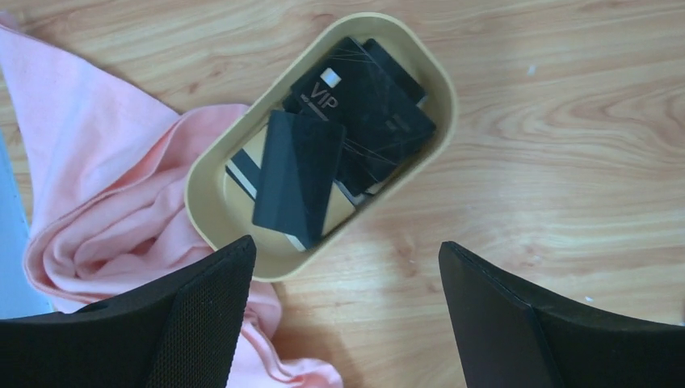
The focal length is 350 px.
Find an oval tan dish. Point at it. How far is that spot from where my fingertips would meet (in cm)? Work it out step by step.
Where the fingertips would meet: pixel (347, 241), depth ≈ 14.9 cm
Oval tan dish: pixel (220, 206), depth ≈ 26.0 cm
Forward = object depth - fingertip depth = 26.0 - 14.9 = 11.1 cm
Right of the fingertips ≈ -9.5 cm
Down from the fingertips ≈ -1.2 cm
Distance = √(forward² + right² + down²) = √(11.1² + (-9.5)² + (-1.2)²) = 14.7 cm
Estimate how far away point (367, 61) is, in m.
0.228
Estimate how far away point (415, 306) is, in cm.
27.7
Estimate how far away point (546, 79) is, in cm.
23.7
